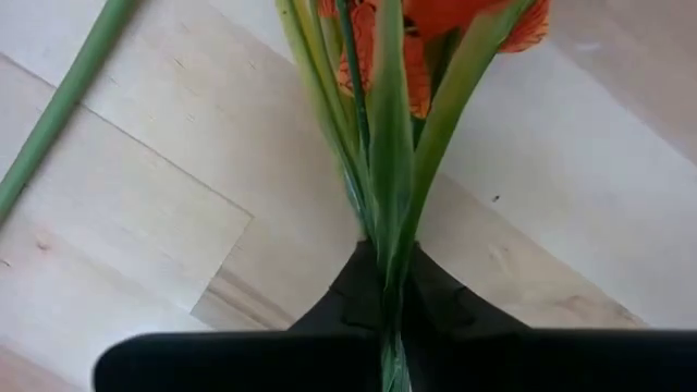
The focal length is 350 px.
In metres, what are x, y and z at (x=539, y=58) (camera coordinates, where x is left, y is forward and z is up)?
(-0.050, 0.094, 0.038)

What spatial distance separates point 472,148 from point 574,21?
0.041 meters

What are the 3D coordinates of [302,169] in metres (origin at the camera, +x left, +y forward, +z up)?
(0.015, 0.106, 0.009)

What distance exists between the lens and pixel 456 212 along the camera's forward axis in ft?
0.351

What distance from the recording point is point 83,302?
0.402ft

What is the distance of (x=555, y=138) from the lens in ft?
0.327

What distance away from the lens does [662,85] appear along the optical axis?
0.095 m

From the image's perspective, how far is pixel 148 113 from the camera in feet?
0.338

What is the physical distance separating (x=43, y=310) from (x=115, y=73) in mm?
90

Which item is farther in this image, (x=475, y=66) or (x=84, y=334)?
(x=84, y=334)

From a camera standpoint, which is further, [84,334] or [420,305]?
[84,334]

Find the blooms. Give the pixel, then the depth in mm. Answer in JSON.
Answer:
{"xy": [437, 22], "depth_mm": 84}

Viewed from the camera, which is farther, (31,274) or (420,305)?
(31,274)

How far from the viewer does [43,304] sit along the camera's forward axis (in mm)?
123

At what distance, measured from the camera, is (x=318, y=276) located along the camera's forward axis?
115mm

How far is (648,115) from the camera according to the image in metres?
0.097

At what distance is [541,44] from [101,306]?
0.163m

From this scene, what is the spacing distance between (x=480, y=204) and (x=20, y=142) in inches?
5.60
